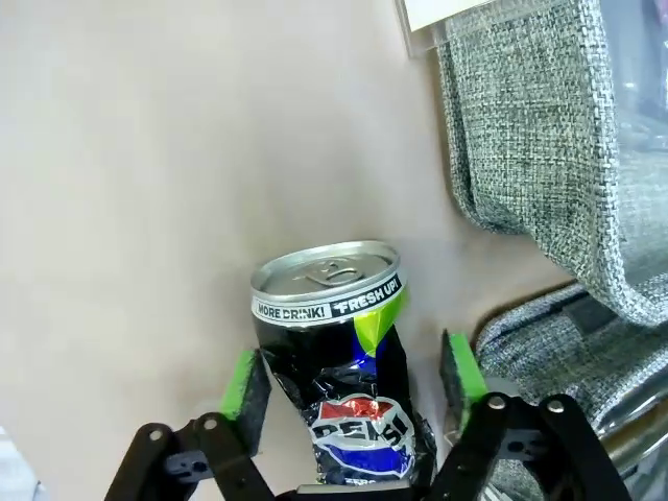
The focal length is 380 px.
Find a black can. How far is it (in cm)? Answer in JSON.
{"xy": [334, 365], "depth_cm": 11.7}
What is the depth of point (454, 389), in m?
0.123
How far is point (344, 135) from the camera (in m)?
0.144
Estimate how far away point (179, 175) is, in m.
0.141
